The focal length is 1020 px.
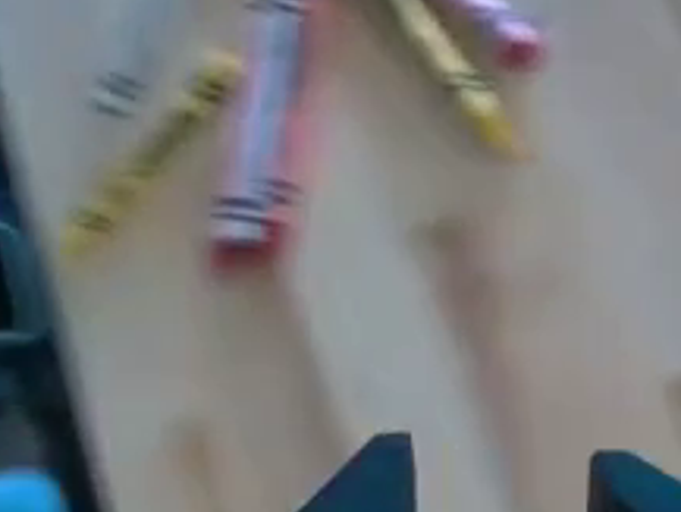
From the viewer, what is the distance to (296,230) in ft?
0.957

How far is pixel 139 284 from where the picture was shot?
1.077 feet

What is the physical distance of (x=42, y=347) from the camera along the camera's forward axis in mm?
341

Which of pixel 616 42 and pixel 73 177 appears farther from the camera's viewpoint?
pixel 73 177

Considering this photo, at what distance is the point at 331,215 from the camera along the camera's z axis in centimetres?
28.5

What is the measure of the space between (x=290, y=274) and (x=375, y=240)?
3.0cm

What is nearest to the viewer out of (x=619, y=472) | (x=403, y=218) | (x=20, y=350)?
(x=619, y=472)

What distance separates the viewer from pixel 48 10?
0.369m

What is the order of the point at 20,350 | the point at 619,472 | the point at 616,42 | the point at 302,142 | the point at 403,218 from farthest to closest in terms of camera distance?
the point at 20,350, the point at 302,142, the point at 403,218, the point at 616,42, the point at 619,472

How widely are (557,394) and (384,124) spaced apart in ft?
0.288

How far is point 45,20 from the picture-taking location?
37.0 centimetres

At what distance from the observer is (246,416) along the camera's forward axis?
0.971 feet

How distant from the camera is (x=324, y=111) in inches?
11.43

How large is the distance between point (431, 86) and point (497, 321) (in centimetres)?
6.5

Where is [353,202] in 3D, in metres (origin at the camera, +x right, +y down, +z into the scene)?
(0.004, -0.014, 0.281)

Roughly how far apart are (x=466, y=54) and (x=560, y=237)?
0.055 meters

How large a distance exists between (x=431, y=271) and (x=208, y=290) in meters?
0.078

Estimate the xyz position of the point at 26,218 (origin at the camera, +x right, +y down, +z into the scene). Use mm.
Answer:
(-107, -12, 363)

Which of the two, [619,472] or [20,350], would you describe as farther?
[20,350]

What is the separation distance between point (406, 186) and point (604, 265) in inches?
2.37

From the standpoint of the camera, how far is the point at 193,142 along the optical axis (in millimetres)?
320

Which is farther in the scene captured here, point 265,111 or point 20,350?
point 20,350

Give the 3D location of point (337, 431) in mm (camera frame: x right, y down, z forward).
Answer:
(0, 48, 276)
